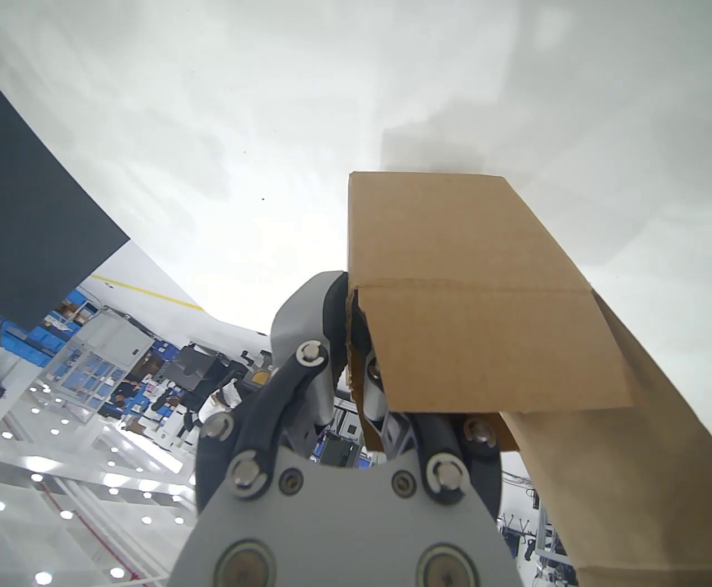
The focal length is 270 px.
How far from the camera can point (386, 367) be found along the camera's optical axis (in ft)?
0.252

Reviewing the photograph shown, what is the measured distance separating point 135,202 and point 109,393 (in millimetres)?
6066

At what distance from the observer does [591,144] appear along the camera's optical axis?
0.126 meters

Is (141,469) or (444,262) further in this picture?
(141,469)

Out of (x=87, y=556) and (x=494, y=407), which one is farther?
(x=87, y=556)

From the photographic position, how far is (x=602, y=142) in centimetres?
12.3

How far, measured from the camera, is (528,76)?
0.116m

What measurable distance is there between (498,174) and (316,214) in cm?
14.4

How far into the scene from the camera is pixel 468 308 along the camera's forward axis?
0.295ft

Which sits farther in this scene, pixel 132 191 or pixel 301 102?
pixel 132 191

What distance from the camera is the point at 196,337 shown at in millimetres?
3857

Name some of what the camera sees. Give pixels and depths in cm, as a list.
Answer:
- carton (463,268): 10.1 cm

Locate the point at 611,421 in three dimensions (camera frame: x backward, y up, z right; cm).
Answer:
(-8.1, -4.1, 8.7)

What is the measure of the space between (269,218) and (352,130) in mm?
129

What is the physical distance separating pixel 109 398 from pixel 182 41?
6.518 m

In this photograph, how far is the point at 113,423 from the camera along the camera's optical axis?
5.011 m

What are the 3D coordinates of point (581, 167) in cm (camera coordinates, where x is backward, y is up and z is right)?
(-13.6, 7.1, 12.7)

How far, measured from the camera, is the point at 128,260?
7.983 ft
